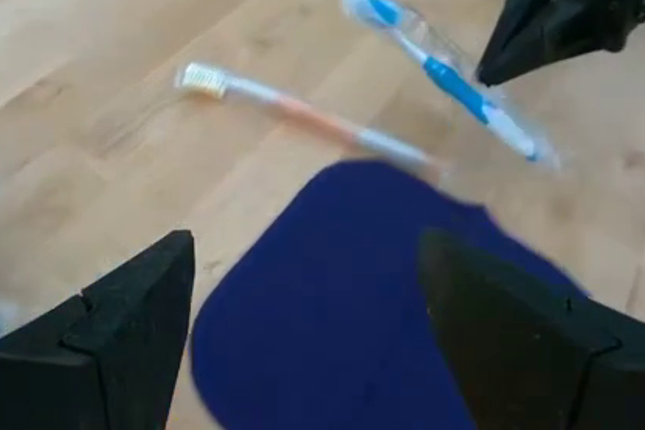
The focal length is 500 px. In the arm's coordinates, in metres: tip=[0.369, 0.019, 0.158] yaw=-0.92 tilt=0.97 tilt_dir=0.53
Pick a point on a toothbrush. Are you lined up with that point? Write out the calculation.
Toothbrush: pixel (202, 78)
Spot straight below the gripper: (224, 389)
Offset right in the image ~ -0.023 m
Offset up in the image ~ 0.199 m
Image right, in the arm's axes = (cos(yaw), sin(yaw)) = (cos(-0.92), sin(-0.92)) = (0.606, -0.796)
Image up, in the arm's axes = (-sin(yaw), cos(yaw)) = (0.796, 0.606)
Move = offset right * image right + offset up * image up = -0.023 * (0.606, -0.796) + 0.199 * (0.796, 0.606) = (0.144, 0.139) m
New position = tip + move = (0.369, 0.019) + (0.144, 0.139) = (0.513, 0.158) m
Length of the move = sqrt(0.144**2 + 0.139**2) = 0.200 m
Lined up (within 0.02 m)? 0.200 >= 0.02, so no
